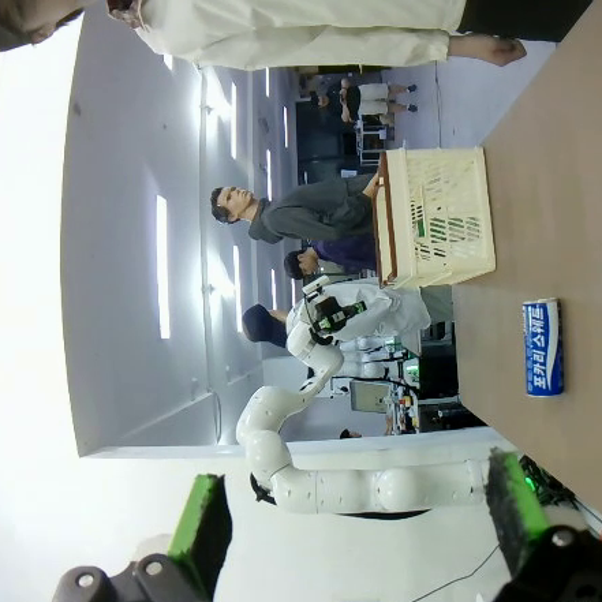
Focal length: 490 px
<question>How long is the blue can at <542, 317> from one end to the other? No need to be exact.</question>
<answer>That's around 13 centimeters.</answer>
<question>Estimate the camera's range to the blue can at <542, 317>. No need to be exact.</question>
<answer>Depth: 64 centimeters.</answer>
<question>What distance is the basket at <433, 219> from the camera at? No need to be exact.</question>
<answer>Maybe 91 centimeters.</answer>
